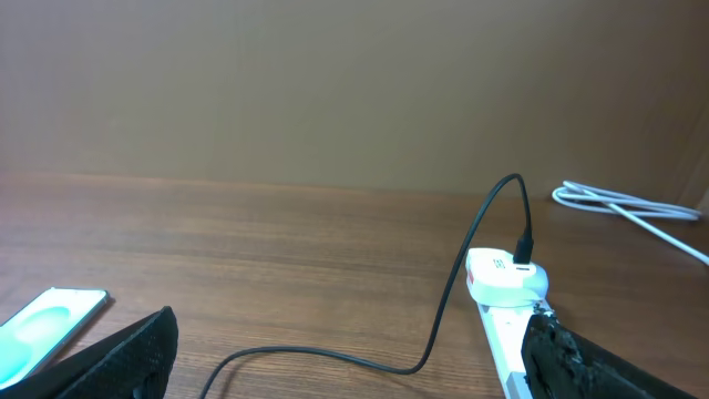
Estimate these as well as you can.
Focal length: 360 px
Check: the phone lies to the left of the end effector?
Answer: yes
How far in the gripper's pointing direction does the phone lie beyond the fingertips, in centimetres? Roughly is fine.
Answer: 17
